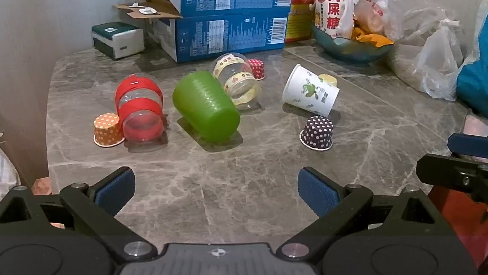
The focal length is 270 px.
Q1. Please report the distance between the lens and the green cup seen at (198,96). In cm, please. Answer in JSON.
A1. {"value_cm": 33}

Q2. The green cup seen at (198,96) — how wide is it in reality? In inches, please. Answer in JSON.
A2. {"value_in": 2}

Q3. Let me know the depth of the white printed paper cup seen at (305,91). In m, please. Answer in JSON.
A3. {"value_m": 0.38}

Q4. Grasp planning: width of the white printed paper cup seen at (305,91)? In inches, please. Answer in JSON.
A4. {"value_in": 2}

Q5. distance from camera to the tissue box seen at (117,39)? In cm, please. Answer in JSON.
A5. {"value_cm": 55}

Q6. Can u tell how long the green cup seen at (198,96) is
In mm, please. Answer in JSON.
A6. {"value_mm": 97}

